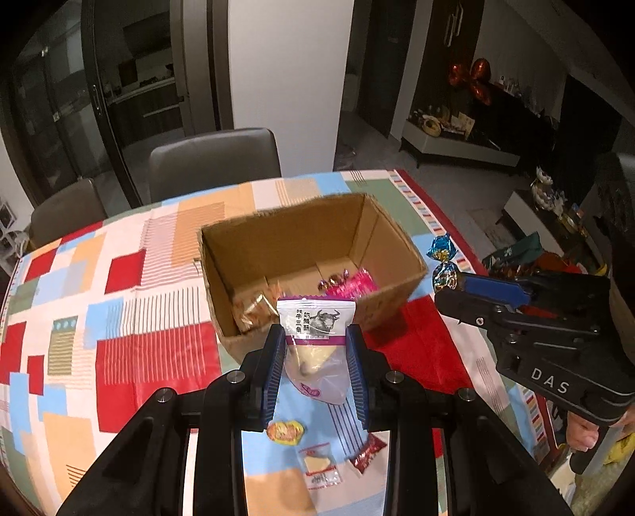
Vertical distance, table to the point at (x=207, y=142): 9 centimetres.
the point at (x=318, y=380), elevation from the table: 22 centimetres.
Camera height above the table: 35 centimetres.
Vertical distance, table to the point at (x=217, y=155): 6 centimetres.
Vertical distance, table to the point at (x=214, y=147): 7 centimetres.
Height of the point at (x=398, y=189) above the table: 0 centimetres.
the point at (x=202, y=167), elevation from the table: 3 centimetres.
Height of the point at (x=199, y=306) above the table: 0 centimetres.
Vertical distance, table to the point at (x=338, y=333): 23 centimetres.
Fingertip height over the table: 22 centimetres.
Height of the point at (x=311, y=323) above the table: 23 centimetres.
